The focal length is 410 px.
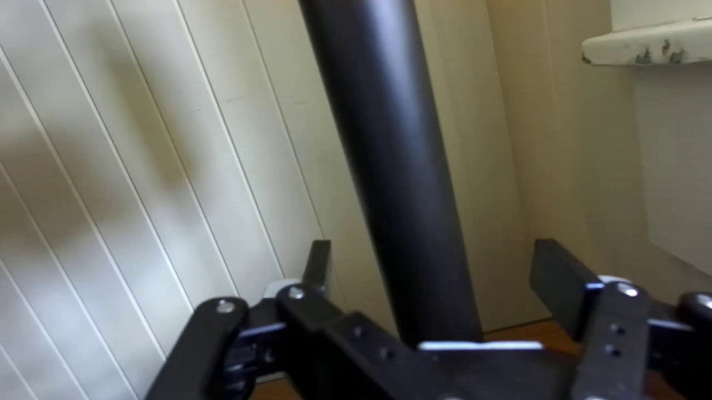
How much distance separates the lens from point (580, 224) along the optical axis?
1.483 feet

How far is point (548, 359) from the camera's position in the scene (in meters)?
0.093

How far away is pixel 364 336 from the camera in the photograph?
9.1cm

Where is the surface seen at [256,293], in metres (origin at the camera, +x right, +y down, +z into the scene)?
(-0.166, 0.148, 0.664)

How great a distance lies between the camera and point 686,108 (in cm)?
24.2

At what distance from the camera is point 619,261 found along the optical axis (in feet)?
1.260

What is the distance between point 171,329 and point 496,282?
546 mm

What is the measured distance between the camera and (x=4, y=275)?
0.635 metres

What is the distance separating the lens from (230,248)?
636mm

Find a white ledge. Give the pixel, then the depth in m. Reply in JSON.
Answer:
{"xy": [648, 46], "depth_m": 0.230}

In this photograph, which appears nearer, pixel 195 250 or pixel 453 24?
pixel 453 24

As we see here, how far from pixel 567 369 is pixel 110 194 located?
65.7 centimetres

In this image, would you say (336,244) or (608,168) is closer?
(608,168)

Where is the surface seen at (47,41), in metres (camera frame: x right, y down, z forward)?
(-0.405, -0.211, 0.532)

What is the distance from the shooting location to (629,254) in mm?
363

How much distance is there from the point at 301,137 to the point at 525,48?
30.9 cm

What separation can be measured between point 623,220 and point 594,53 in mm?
161

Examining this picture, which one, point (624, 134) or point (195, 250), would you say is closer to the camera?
point (624, 134)
